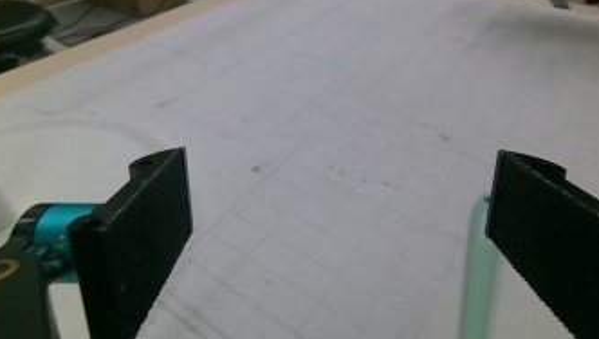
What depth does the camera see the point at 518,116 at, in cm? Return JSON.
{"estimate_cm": 32.5}
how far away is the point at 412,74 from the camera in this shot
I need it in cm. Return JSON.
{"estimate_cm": 37.7}
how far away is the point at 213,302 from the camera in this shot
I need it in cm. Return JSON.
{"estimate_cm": 20.0}
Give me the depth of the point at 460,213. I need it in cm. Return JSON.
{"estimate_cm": 24.5}
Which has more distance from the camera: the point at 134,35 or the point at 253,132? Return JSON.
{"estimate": "point at 134,35"}
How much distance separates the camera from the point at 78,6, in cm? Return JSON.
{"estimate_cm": 229.1}
